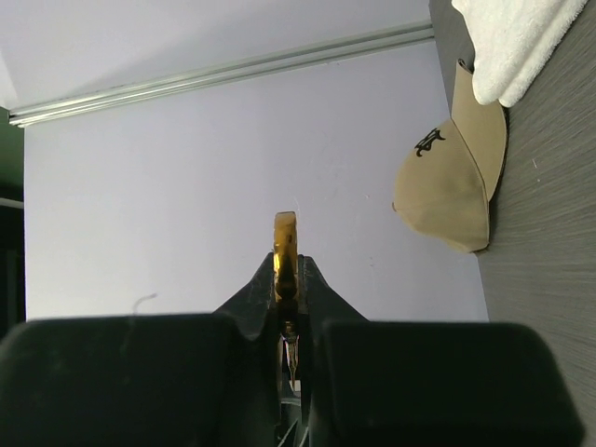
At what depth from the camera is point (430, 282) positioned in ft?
2.136

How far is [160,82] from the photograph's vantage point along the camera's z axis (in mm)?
746

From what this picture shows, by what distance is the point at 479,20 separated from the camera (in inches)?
14.20

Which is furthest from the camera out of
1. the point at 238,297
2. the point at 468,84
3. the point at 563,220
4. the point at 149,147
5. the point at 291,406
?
the point at 149,147

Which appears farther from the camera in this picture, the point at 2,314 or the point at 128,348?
the point at 2,314

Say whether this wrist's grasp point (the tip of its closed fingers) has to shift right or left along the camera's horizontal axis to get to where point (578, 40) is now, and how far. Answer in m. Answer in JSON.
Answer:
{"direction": "right", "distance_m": 0.213}

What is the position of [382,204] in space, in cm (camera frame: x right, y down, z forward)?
(15.5, -3.5, 68.1)

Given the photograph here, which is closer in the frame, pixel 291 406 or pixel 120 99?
pixel 291 406

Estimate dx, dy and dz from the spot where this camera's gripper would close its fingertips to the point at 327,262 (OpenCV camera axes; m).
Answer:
(0.055, 0.056, 0.538)

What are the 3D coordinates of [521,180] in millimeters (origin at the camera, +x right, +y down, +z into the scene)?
(243, -47, 396)

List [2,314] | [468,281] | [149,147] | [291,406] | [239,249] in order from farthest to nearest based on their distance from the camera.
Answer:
[2,314]
[149,147]
[239,249]
[468,281]
[291,406]

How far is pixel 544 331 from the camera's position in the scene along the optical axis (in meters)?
0.393

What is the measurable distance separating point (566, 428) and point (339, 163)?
27.19 inches

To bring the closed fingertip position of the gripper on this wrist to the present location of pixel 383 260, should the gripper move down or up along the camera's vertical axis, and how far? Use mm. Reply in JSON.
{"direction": "down", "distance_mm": 50}

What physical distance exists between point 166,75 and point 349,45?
14.86 inches

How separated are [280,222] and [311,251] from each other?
58.7 cm

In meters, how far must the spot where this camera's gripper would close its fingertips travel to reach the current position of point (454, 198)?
0.392

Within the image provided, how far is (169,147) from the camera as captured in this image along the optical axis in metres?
0.766

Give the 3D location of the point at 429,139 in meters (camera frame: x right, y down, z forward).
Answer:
(0.182, -0.117, 0.508)

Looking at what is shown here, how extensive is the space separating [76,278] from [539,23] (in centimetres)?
86.2

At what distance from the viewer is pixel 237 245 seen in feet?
2.363

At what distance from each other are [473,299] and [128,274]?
2.189 feet

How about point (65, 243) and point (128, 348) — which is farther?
point (65, 243)

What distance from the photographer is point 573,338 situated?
339mm

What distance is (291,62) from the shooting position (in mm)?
725

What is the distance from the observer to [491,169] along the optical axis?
44.6 centimetres

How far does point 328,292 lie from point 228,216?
0.645 meters
